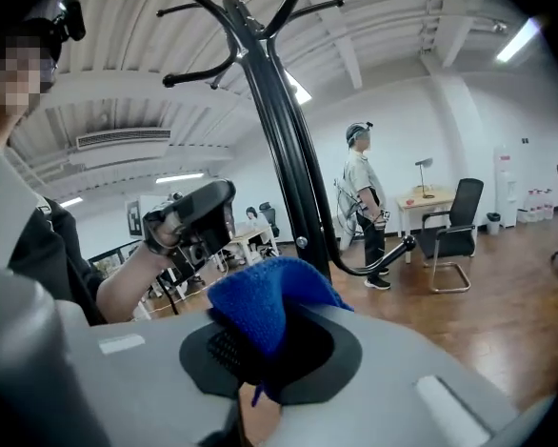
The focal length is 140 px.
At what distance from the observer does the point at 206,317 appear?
0.066m

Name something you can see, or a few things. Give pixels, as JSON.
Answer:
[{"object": "cloth", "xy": [260, 306]}, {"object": "pole", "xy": [284, 148]}]

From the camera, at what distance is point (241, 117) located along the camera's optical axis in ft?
8.203

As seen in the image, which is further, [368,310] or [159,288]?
[159,288]

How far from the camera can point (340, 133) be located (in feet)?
7.383

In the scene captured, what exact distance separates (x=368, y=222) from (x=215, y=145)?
3.735m

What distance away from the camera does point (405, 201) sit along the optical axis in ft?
4.865

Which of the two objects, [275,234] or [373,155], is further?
[275,234]

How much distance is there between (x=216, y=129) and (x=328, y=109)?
2255mm

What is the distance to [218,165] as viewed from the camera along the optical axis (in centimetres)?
409.8

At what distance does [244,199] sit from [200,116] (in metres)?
2.353

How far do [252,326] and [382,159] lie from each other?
113.33 inches

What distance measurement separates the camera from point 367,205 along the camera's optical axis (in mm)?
1132

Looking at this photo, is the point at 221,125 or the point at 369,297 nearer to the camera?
the point at 369,297

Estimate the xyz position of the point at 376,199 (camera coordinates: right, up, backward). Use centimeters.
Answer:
(85.1, 21.1, -111.7)

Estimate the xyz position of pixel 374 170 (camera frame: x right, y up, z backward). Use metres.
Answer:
(1.654, 0.927, -2.162)

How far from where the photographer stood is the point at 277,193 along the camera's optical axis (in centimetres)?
336.3

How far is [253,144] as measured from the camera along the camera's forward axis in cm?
323.5
